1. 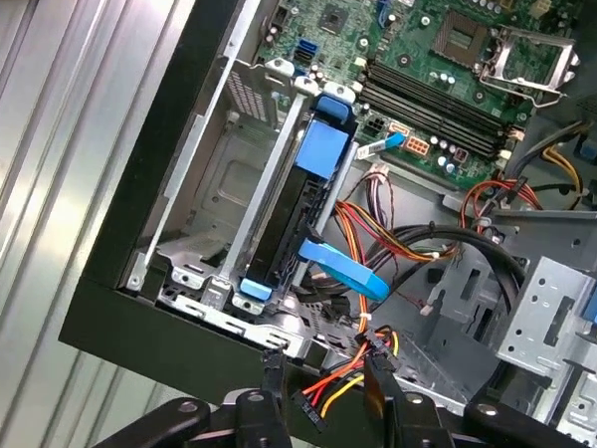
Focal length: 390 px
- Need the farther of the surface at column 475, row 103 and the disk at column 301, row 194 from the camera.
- the surface at column 475, row 103
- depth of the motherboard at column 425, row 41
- 13.8 inches
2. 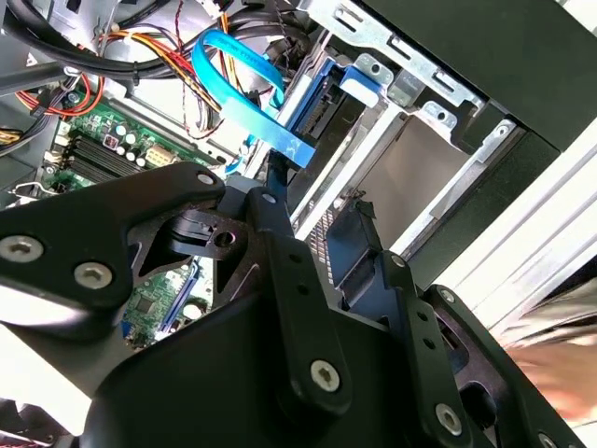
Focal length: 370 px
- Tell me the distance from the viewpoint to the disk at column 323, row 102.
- 6.4 inches
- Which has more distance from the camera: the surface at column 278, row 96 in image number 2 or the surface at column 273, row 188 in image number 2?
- the surface at column 278, row 96 in image number 2
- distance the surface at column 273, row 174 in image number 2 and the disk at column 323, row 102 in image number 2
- 1.8 inches
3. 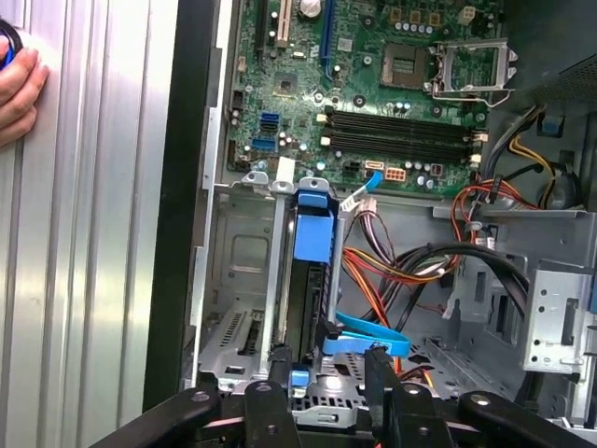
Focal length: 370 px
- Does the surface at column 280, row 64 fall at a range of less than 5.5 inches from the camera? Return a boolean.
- false
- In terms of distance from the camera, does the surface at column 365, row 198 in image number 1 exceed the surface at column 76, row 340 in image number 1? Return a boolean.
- true
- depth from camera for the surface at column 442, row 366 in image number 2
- 3.2 inches
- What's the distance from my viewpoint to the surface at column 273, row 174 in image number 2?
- 5.5 inches
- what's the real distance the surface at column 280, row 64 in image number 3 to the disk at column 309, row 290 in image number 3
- 9.1 inches
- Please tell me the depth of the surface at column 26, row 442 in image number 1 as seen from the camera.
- 14.4 inches
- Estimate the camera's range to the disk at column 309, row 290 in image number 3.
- 8.7 inches
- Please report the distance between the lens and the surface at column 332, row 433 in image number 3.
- 8.2 inches
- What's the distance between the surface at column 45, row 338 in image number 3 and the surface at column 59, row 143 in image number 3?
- 7.8 inches
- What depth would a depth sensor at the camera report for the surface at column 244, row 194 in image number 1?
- 14.4 inches
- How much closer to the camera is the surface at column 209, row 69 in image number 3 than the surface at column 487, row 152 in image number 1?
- 6.1 inches
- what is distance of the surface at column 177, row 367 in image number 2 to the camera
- 2.4 inches
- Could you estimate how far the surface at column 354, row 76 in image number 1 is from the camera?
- 13.7 inches
